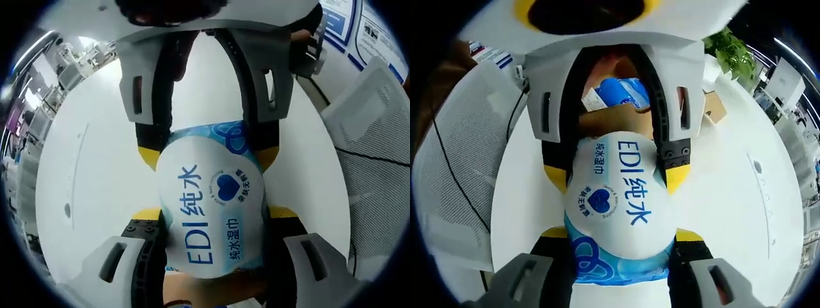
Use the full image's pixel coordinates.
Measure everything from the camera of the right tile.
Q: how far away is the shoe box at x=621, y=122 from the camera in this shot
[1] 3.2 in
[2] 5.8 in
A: [2] 5.8 in
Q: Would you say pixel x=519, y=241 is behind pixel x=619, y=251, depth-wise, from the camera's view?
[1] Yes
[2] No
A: [1] Yes
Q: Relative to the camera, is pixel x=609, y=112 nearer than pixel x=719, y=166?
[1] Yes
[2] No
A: [1] Yes
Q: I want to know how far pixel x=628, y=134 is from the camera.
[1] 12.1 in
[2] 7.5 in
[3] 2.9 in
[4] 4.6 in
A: [4] 4.6 in
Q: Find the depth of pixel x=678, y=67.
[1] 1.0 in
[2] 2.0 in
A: [2] 2.0 in
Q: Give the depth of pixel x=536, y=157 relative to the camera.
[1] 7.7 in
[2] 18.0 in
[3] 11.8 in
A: [1] 7.7 in
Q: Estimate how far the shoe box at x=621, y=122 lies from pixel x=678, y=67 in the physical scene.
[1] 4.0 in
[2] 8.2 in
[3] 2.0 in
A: [1] 4.0 in
